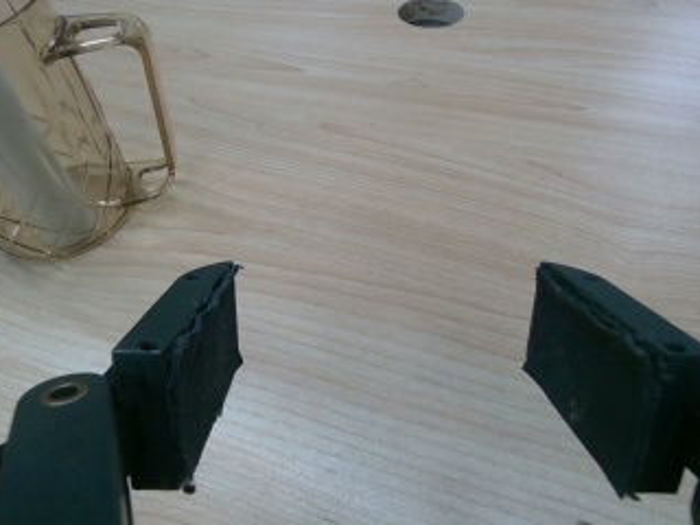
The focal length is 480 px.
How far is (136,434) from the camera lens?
0.225 ft

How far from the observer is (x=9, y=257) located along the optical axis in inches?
8.77

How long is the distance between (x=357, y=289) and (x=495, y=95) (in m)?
0.164

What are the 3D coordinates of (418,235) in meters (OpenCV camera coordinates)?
(0.032, -0.013, 0.222)

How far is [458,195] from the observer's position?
236 millimetres

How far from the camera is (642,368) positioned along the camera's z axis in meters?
0.069

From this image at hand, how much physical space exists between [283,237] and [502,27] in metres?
0.239

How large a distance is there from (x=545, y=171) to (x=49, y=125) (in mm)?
226

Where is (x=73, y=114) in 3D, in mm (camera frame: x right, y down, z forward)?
(-112, -60, 189)

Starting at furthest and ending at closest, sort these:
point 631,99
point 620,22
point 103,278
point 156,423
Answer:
point 620,22 → point 631,99 → point 103,278 → point 156,423

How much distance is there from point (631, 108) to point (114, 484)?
1.032 feet

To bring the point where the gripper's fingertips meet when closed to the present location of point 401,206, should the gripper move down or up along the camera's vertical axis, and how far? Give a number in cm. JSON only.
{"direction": "up", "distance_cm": 3.4}

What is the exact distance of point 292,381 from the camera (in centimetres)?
17.9

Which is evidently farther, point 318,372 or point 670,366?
point 318,372

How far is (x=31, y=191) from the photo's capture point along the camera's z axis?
0.191m

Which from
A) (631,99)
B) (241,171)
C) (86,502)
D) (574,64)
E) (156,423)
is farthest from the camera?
(574,64)

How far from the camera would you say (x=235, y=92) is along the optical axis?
30.1 centimetres

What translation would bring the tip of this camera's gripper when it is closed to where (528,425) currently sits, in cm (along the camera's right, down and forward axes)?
(5.5, 5.0, 5.3)

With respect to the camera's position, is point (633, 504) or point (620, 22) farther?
point (620, 22)

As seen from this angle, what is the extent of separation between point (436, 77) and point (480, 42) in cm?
5.4

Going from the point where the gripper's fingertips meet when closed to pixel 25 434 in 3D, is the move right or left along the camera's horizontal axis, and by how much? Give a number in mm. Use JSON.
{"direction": "left", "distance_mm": 46}

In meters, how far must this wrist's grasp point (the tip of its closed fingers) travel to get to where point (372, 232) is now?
0.113

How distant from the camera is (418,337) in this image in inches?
7.42

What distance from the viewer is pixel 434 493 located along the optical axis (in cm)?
15.4

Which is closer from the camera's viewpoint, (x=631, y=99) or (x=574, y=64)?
(x=631, y=99)

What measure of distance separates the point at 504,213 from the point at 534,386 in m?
0.087

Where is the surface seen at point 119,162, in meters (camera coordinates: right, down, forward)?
(-0.109, -0.047, 0.222)
